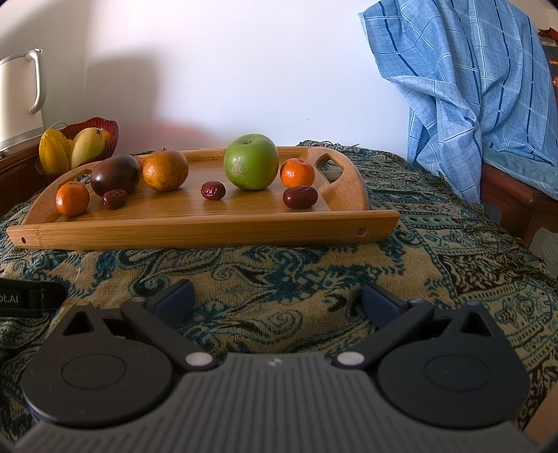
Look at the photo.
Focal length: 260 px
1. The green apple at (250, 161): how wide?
approximately 5.6 cm
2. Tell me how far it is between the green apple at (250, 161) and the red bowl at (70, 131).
approximately 56.9 cm
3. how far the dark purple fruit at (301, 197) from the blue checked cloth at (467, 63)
approximately 69.5 cm
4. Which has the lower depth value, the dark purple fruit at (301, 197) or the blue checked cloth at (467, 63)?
the dark purple fruit
